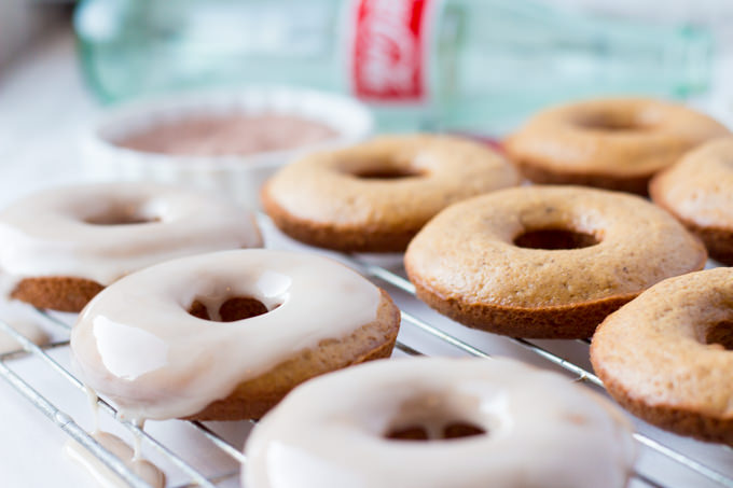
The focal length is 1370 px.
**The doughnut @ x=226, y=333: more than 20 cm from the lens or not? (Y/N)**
Y

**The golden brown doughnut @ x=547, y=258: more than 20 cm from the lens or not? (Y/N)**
Y

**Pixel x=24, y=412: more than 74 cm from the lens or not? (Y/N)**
N

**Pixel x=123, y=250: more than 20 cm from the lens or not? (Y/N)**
Y

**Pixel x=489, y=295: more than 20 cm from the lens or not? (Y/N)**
Y

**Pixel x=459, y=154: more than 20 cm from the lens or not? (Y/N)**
Y

